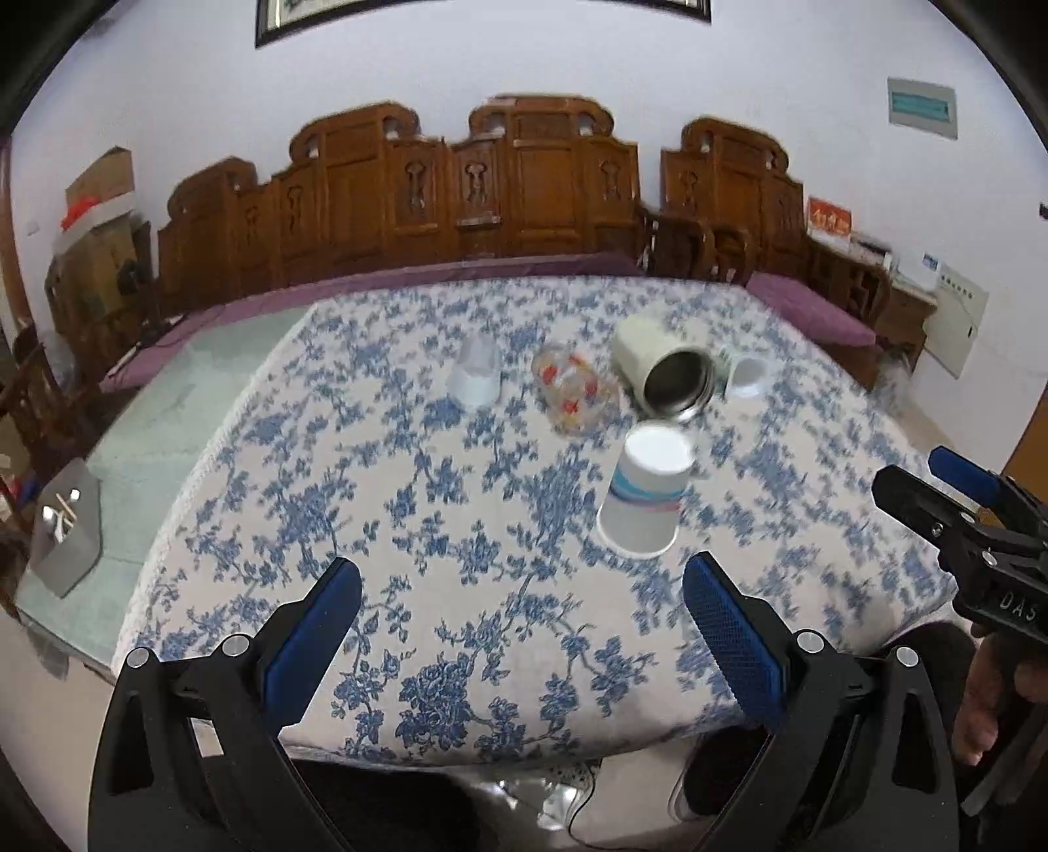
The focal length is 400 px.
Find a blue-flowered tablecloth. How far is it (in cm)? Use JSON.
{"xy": [459, 525], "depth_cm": 32.6}
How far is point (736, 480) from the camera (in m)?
0.36
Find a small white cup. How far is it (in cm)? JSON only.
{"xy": [747, 377], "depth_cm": 45.0}
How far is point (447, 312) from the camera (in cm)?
66.8
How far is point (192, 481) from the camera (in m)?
0.36
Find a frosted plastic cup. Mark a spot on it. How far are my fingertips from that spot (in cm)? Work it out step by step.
Where the fingertips would meet: at (522, 550), depth ≈ 13.1 cm
Frosted plastic cup: at (475, 374), depth ≈ 43.4 cm
Forward = object depth - fingertip depth = 43.4 - 13.1 = 30.3 cm
Right of the fingertips ≈ -5.2 cm
Down from the fingertips ≈ -11.2 cm
Straight-line distance = √(forward² + right² + down²) = √(30.3² + (-5.2)² + (-11.2)²) = 32.7 cm
